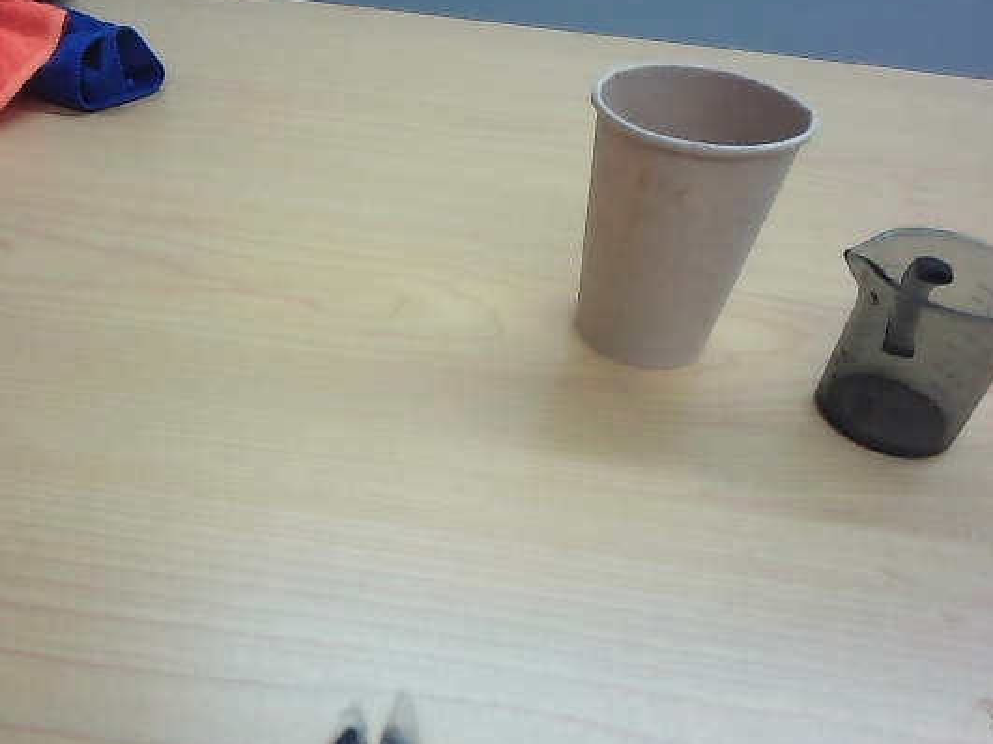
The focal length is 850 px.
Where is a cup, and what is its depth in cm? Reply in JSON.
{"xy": [647, 273], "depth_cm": 30.1}
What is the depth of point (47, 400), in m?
0.290
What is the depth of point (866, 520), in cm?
27.8
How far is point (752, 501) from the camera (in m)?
0.280
